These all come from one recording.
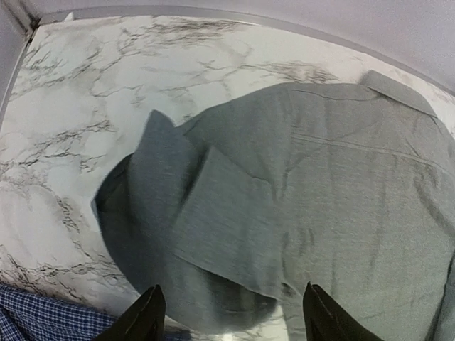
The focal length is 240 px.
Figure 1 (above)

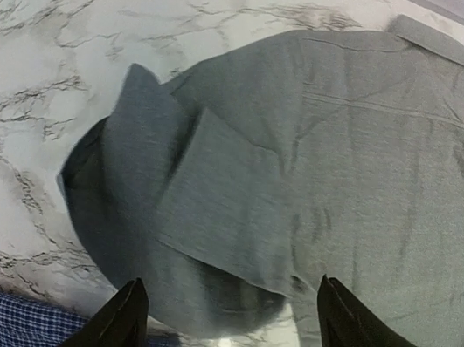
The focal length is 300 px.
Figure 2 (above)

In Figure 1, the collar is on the right.
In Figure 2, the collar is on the right.
